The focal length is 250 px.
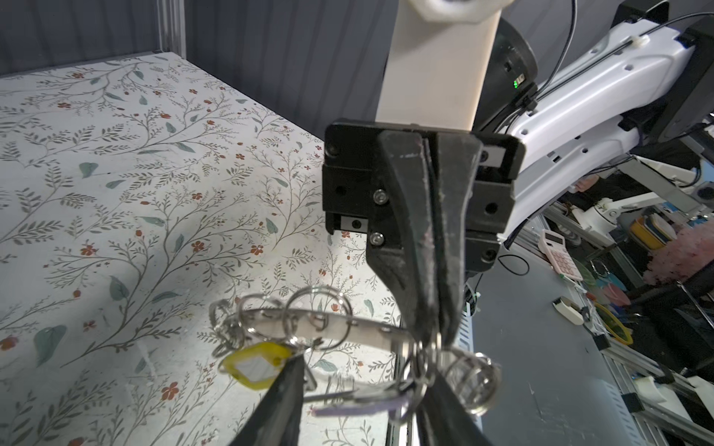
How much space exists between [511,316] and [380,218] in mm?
541

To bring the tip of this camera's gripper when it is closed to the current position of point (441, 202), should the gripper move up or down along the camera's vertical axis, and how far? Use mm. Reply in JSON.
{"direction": "up", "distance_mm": 58}

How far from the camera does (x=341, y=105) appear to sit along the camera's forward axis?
646mm

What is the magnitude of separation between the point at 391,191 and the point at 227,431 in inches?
11.11

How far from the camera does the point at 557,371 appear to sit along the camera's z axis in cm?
48.0

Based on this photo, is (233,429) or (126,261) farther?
(126,261)

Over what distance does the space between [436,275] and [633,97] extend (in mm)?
310

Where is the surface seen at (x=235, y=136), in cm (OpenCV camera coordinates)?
(-25.2, -16.6, 51.9)

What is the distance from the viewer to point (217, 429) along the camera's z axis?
0.787ft

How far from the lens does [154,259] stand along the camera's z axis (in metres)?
0.311

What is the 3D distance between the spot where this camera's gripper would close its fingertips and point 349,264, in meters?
0.341

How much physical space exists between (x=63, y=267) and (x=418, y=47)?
394 millimetres

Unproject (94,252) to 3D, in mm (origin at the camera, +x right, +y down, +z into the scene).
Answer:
(-303, 32, 288)

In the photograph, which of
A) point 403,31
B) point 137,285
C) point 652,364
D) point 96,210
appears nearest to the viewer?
point 403,31

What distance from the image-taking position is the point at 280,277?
0.365 m

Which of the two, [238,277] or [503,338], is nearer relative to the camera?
[238,277]

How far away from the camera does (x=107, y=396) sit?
22.4cm

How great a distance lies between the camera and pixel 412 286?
0.240 feet

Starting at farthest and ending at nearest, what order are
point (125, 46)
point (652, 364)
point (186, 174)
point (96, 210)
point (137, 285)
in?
point (652, 364) > point (125, 46) > point (186, 174) > point (96, 210) > point (137, 285)

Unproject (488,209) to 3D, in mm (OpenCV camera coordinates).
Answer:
(74, -7, 141)

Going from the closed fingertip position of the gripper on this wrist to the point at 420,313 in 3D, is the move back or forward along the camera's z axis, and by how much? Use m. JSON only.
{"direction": "back", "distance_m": 0.028}

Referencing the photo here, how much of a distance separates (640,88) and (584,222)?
109.3cm

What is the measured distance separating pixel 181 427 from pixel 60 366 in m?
0.118

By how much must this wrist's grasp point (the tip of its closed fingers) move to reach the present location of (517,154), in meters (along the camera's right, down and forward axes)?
(0.082, -0.083, 0.034)

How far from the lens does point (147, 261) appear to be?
0.306 meters

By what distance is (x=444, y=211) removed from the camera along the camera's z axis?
87 mm

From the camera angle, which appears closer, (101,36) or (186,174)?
(186,174)
